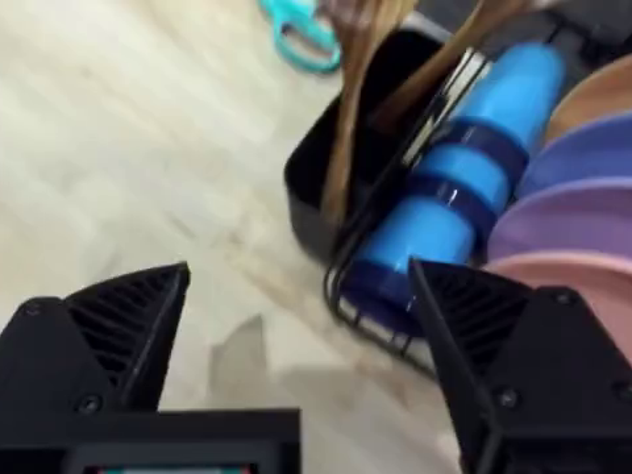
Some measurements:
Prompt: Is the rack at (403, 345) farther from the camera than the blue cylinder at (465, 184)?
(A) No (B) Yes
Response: B

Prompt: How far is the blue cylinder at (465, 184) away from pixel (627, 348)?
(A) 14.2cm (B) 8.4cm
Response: A

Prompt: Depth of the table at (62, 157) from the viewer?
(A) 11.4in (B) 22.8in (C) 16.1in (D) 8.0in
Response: C

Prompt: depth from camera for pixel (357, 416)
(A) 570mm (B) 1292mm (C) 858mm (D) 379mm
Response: D

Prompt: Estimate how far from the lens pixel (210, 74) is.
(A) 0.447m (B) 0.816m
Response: A

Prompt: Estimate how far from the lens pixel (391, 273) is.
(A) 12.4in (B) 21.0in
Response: A

